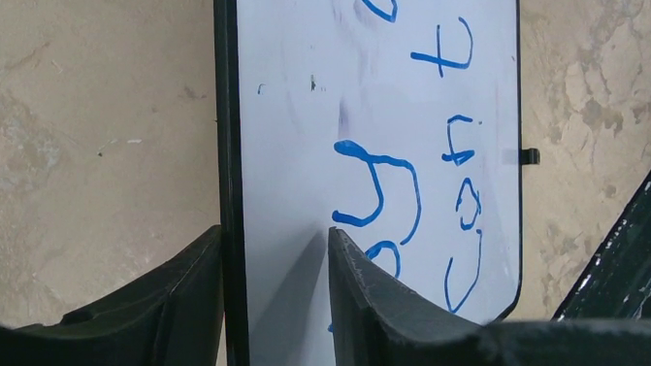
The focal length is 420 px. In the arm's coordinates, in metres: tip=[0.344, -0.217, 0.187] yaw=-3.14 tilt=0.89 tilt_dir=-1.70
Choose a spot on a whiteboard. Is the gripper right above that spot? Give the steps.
Whiteboard: pixel (377, 43)
Where the gripper would land: (278, 237)
Gap right in the picture ~ 0.047 m
Gap up in the picture ~ 0.081 m
Picture right, in the arm's axes = (cos(yaw), sin(yaw)) = (cos(-3.14), sin(-3.14)) = (-1.000, -0.002)
Picture up, in the arm's axes = (-sin(yaw), cos(yaw)) = (0.002, -1.000)
Move = gap right * picture right + gap up * picture up = 0.047 * (-1.000, -0.002) + 0.081 * (0.002, -1.000) = (-0.047, -0.081) m
Goal = tip + move = (0.344, -0.217) + (-0.047, -0.081) = (0.297, -0.298) m
Distance to move = sqrt((-0.047)**2 + (-0.081)**2) = 0.094 m
Lined up (within 0.02 m)? 0.094 >= 0.02, so no
